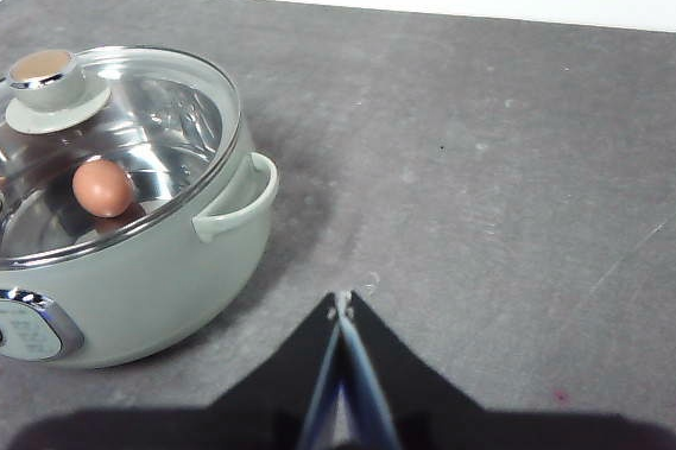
quick check: the brown-orange egg at (102, 188) or the pot at (132, 264) closer to cam?
Answer: the pot
need width of the brown-orange egg at (102, 188)
[mm] Roughly is fine.
Answer: roughly 48 mm
